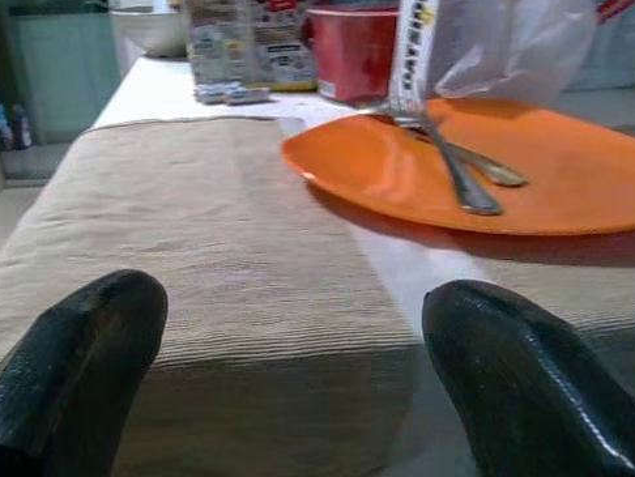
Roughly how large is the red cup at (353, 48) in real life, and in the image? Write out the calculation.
Real span ≈ 8.3 cm
Opposite edges: (353, 5), (353, 101)
Span in the image = 101 - 5 = 96 px
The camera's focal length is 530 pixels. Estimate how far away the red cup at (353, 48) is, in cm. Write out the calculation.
Distance from the camera = focal length × real span / span in the image = 530 × 8.3 / 96 = 45.8 cm
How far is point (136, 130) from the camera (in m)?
0.45
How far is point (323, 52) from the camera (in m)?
0.50
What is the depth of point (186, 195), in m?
0.32
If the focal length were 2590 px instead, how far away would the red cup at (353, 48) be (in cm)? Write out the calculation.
Distance from the camera = focal length × real span / span in the image = 2590 × 8.3 / 96 = 223.9 cm
